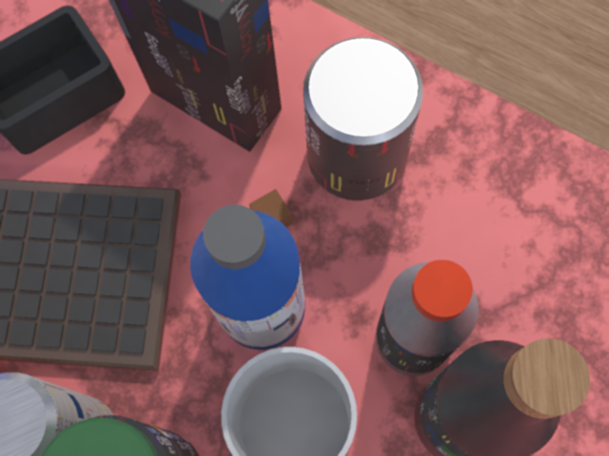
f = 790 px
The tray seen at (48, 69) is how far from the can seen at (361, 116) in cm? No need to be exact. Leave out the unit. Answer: 28
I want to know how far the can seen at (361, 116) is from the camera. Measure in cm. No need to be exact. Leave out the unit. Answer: 48
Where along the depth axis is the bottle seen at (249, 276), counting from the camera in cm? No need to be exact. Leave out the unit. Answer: 41
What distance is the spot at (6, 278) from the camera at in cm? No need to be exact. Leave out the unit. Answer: 55
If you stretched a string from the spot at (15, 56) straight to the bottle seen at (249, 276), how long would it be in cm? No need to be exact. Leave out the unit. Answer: 30
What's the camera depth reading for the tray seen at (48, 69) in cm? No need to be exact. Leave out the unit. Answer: 62
